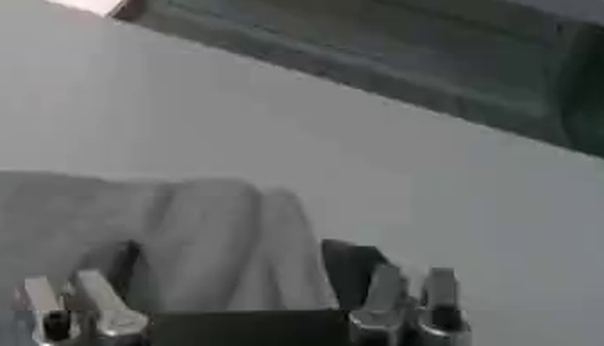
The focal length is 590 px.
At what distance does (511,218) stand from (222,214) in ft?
0.464

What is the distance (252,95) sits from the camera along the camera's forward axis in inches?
13.08

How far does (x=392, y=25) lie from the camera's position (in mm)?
1228

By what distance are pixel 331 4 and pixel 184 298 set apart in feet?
3.566

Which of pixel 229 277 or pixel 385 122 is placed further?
pixel 385 122

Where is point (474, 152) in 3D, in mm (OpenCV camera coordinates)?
(92, -12, 340)

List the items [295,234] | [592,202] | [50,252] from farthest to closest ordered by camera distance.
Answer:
[592,202]
[295,234]
[50,252]

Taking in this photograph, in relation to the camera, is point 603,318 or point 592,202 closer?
point 603,318

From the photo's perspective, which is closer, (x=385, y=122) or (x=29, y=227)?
(x=29, y=227)

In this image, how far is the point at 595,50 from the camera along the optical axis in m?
1.182

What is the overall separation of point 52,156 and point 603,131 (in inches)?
45.21

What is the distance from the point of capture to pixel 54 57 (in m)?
0.316

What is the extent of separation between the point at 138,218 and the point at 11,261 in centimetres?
5.3

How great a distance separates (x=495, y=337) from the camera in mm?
240

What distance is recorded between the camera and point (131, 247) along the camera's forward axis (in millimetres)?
225

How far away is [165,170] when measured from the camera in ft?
0.874

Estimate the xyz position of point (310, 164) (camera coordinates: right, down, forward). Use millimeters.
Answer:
(3, -4, 296)

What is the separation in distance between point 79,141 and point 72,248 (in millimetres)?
67

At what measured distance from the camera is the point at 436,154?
330mm

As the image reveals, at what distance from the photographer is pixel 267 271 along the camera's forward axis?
0.776ft

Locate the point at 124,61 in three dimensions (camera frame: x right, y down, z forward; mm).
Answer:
(-103, -64, 329)

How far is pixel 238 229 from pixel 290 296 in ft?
0.124

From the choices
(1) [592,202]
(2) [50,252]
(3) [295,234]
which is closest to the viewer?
(2) [50,252]
